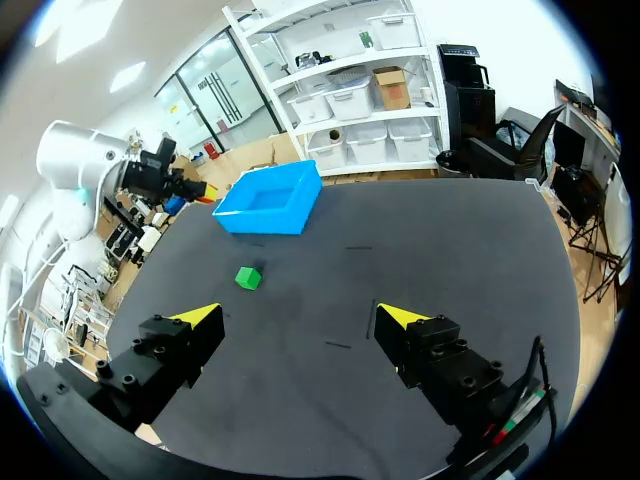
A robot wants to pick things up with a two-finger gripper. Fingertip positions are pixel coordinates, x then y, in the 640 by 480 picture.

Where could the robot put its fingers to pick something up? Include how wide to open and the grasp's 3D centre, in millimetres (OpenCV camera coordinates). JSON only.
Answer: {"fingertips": [[241, 292], [257, 268]], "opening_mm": 56, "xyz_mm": [-107, 87, 374]}

